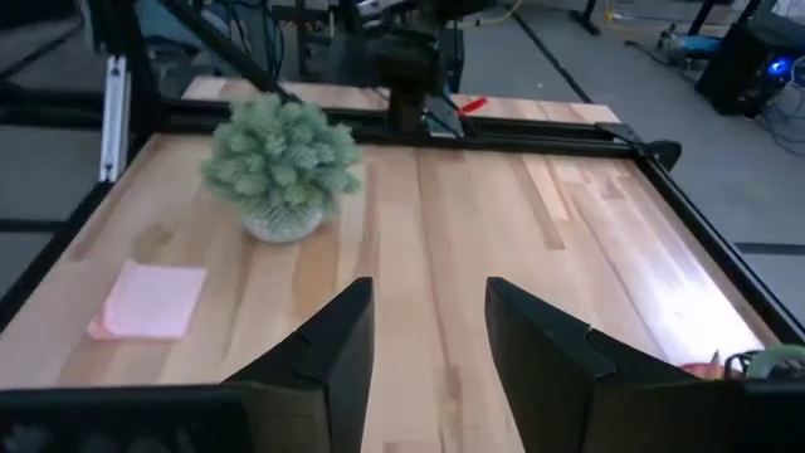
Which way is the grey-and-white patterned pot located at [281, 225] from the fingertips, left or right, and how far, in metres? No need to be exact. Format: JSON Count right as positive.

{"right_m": -0.13}

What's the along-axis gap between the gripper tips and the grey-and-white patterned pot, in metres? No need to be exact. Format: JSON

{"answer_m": 0.28}

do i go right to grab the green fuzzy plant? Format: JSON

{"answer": false}

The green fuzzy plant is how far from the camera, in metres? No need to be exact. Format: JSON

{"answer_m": 0.37}

